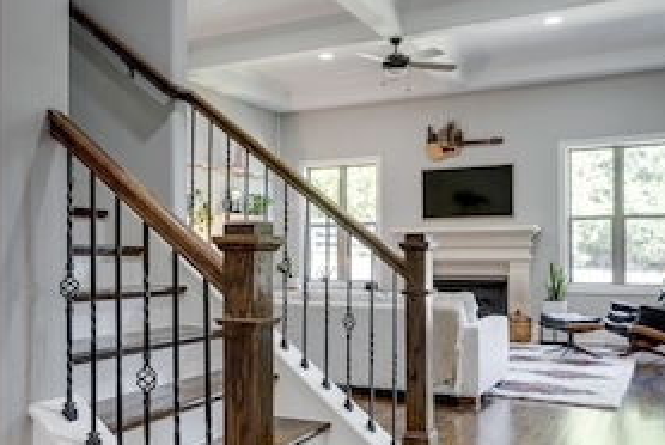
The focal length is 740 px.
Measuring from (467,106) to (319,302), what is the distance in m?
4.61

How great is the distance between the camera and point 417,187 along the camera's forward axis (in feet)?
30.4

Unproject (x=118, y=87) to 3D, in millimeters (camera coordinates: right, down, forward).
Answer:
(-948, -590, 3187)

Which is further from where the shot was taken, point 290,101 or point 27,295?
point 290,101

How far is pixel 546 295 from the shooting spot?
8499mm

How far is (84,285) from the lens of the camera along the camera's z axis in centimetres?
255

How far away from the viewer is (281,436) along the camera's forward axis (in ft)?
8.50

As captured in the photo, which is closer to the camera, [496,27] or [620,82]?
[496,27]

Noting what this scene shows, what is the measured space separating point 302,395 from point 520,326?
5.95 meters

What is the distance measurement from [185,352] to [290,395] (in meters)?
0.45

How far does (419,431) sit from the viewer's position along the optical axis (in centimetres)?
283

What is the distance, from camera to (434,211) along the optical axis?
9.17m

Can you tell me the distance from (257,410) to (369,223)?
26.1 feet

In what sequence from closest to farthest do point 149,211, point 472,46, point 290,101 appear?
1. point 149,211
2. point 472,46
3. point 290,101

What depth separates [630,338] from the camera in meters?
7.18

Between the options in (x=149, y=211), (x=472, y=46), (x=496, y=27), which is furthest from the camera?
(x=472, y=46)

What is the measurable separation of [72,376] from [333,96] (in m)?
7.71

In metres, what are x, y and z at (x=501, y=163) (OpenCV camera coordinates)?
(1.93, -0.67, 8.91)

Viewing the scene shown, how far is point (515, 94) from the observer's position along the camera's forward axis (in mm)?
8873

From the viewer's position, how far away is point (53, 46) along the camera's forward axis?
6.46 feet

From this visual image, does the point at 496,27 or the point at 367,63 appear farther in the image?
the point at 367,63

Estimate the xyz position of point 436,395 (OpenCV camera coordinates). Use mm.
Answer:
(698, 1202, 5122)

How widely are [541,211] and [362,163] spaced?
2.27 m
